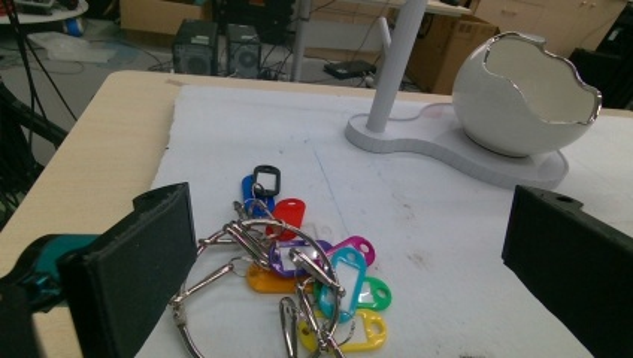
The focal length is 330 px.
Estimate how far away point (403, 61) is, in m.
0.292
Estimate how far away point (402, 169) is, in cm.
31.5
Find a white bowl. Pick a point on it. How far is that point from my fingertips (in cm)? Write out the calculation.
Where the fingertips would meet: pixel (344, 200), depth ~ 11.4 cm
White bowl: pixel (526, 105), depth ~ 28.9 cm
Ahead = object depth - fingertip depth = 28.9 - 11.4 = 17.5 cm
Right of the fingertips ~ 17.8 cm
Down from the fingertips ~ -7.4 cm
Total distance = sqrt(ahead**2 + right**2 + down**2) = sqrt(17.5**2 + 17.8**2 + (-7.4)**2) = 26.0 cm
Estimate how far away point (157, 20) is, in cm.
208.0
